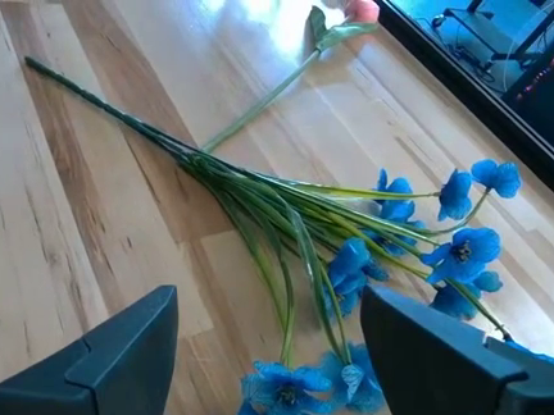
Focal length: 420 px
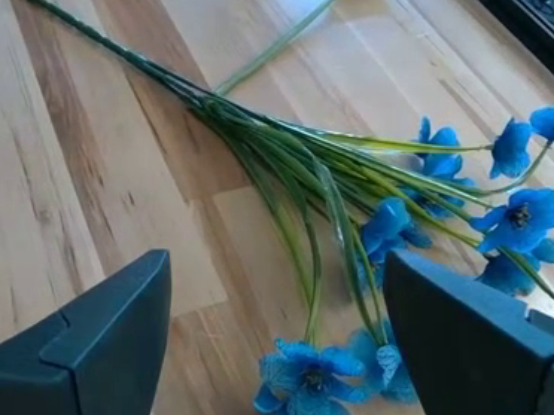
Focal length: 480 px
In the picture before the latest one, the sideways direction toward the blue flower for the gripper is right.
